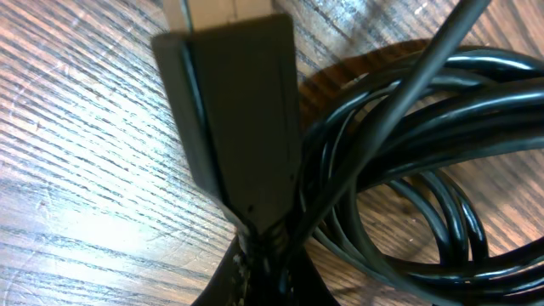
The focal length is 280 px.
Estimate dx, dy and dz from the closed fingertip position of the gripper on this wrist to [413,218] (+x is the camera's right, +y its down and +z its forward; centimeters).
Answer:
(5.1, -1.1, 0.2)

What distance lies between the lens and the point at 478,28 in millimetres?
67

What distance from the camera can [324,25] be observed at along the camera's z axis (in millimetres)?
64

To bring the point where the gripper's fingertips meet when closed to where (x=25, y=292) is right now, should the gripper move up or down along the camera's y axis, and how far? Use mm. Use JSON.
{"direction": "down", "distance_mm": 18}

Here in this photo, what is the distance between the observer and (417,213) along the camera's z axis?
97mm

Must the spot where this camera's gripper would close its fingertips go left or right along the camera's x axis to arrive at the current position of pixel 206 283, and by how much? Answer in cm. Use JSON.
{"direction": "left", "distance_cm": 2.5}

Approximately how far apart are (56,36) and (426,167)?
9.2 cm

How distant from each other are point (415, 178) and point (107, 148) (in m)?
0.09

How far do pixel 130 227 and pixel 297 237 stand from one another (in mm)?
56

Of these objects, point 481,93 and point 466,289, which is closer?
point 481,93

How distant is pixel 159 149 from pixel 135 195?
19mm

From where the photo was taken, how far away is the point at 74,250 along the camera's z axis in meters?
0.09

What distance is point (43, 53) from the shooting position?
62mm

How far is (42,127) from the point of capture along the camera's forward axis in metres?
0.07

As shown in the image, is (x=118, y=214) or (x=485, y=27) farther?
(x=118, y=214)

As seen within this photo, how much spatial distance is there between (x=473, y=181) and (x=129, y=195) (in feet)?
0.36

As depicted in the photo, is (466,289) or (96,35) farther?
(466,289)

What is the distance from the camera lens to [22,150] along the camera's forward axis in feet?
0.24

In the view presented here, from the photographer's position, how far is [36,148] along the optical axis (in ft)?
0.24

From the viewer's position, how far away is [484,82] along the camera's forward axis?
0.211ft

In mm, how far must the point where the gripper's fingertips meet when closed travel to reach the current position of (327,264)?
26

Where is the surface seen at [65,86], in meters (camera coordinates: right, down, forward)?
(-0.050, -0.016, 0.066)

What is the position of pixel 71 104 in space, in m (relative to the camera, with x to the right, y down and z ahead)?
(-0.050, -0.012, 0.068)

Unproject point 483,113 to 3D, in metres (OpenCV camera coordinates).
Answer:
(0.050, -0.010, 0.066)

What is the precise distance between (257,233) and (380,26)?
5.7cm
